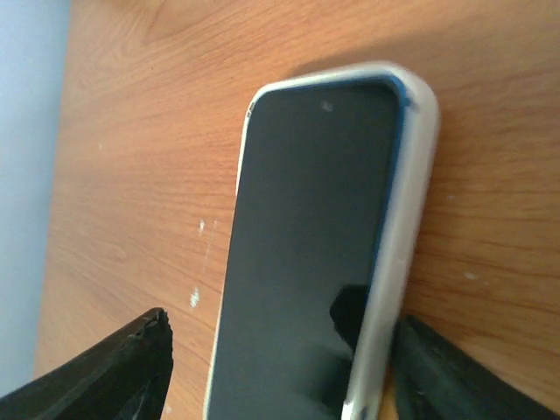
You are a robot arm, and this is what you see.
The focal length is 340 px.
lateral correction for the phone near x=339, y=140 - right
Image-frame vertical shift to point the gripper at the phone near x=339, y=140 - up
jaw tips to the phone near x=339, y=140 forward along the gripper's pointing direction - 0.03 m
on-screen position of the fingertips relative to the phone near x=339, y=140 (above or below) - below
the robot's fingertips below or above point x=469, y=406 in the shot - above
